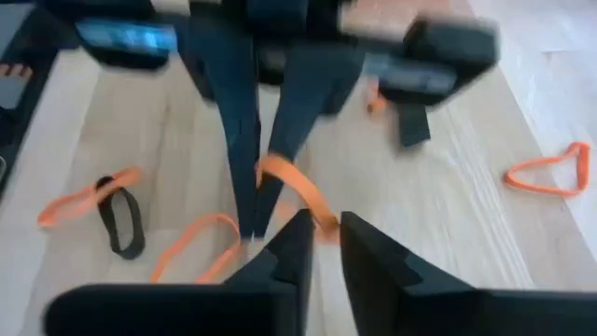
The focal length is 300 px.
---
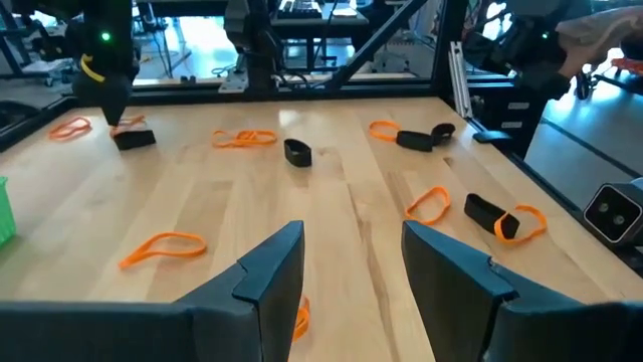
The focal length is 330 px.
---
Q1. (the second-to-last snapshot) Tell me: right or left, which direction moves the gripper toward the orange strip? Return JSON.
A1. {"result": "right"}

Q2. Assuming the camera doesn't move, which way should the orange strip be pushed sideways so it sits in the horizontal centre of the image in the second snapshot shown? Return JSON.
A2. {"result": "left"}

